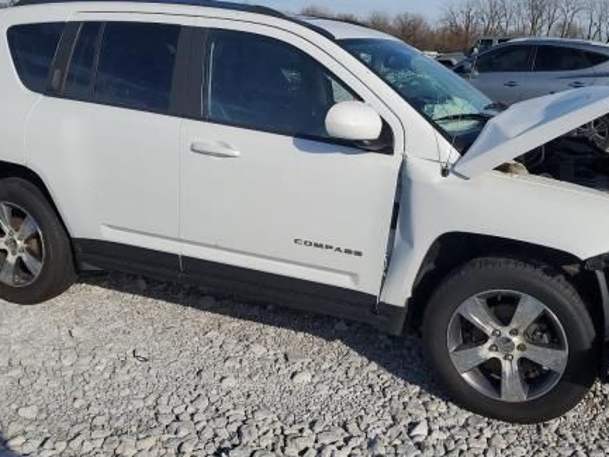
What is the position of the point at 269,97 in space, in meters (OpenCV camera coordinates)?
(-0.19, -0.70, 3.79)

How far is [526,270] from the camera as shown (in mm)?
3266

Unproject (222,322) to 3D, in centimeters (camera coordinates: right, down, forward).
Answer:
(-52, 60, 452)

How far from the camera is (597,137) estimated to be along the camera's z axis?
5345mm

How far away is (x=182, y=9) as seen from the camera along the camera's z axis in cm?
409

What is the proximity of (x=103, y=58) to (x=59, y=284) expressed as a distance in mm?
1461

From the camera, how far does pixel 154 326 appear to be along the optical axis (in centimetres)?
445

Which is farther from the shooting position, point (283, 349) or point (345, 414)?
point (283, 349)

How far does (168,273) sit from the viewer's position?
4161 millimetres

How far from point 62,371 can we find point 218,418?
3.28 feet

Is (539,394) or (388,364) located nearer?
(539,394)

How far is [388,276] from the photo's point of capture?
355 centimetres

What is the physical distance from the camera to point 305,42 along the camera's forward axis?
147 inches

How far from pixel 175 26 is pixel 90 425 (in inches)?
87.3

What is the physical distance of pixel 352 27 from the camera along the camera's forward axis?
175 inches

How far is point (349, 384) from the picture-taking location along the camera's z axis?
3.84 meters

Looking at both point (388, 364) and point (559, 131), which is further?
point (388, 364)

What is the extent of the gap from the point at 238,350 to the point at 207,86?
153cm

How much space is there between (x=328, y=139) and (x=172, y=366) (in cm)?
155

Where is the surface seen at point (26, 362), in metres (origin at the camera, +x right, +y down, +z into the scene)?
(-1.55, 0.75, 3.98)

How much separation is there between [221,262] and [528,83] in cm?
934
